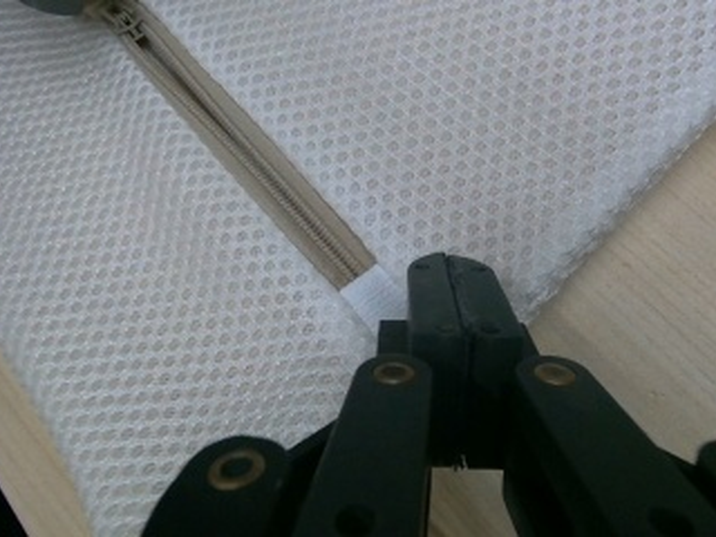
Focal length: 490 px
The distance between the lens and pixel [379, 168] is 12.1 centimetres.
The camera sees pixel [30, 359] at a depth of 13.5 centimetres.
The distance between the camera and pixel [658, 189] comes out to 10.6 centimetres.
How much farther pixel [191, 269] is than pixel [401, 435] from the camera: 7.2 centimetres.
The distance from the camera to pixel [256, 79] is 13.5 centimetres.
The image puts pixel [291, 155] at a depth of 12.8 centimetres.
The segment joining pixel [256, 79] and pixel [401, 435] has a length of 11.0 centimetres.
